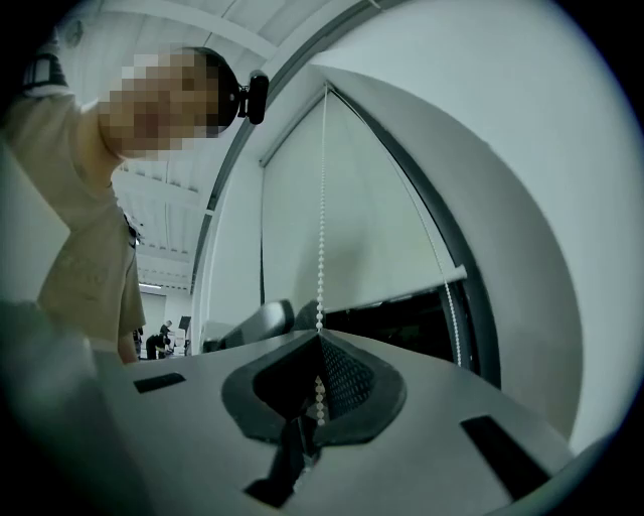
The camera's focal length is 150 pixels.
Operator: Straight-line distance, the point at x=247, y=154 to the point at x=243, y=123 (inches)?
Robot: Approximately 10.7 in.
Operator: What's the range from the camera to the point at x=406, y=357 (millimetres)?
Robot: Approximately 64 mm.
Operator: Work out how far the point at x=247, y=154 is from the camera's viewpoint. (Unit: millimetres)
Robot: Approximately 1073 mm.
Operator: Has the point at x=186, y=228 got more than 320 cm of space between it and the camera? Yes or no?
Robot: No.
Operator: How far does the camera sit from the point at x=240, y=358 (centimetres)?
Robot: Approximately 6.3 cm.
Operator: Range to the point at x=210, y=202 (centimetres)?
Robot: Approximately 159.8 cm.
